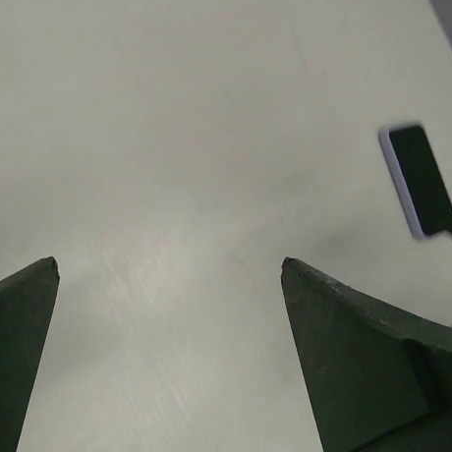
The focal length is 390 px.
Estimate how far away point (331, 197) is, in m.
0.450
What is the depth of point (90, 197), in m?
0.353
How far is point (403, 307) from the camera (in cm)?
45.7
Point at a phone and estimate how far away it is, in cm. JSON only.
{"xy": [424, 200], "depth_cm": 48.6}
